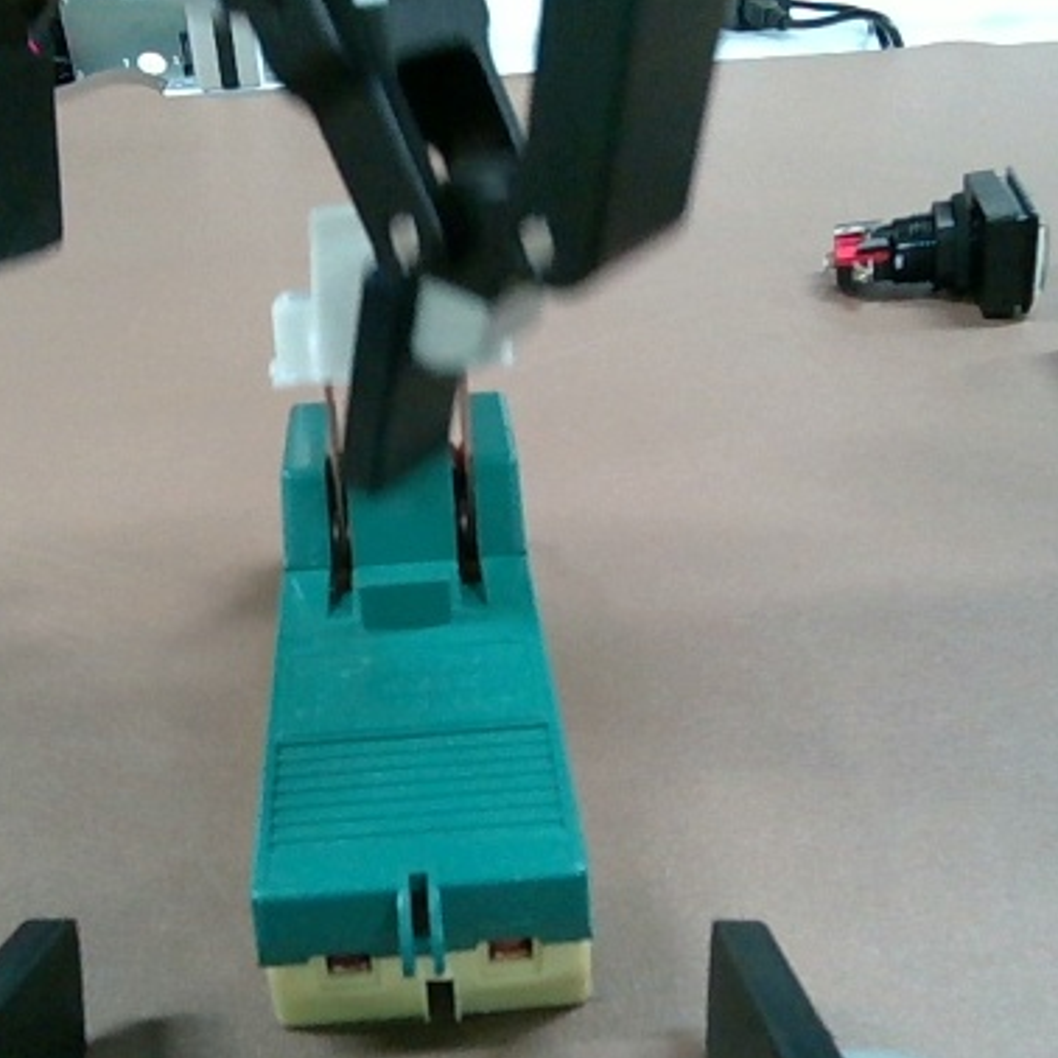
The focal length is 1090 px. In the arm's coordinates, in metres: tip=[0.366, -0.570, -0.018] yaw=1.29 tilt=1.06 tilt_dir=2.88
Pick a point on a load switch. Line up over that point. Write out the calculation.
Load switch: at (412, 734)
Where the gripper would land: (394, 987)
Offset right in the image ≈ 0.005 m
Offset up in the image ≈ 0.015 m
Image right, in the arm's axes = (cos(yaw), sin(yaw)) = (cos(1.29), sin(1.29)) = (0.277, 0.961)
Image up, in the arm's axes = (-sin(yaw), cos(yaw)) = (-0.961, 0.277)
Move = offset right * image right + offset up * image up = 0.005 * (0.277, 0.961) + 0.015 * (-0.961, 0.277) = (-0.013, 0.009) m
Goal = tip + move = (0.366, -0.570) + (-0.013, 0.009) = (0.353, -0.561) m
Length of the move = sqrt((-0.013)^2 + 0.009^2) = 0.016 m
Lined up already (within 0.02 m)? 0.016 < 0.02, so yes
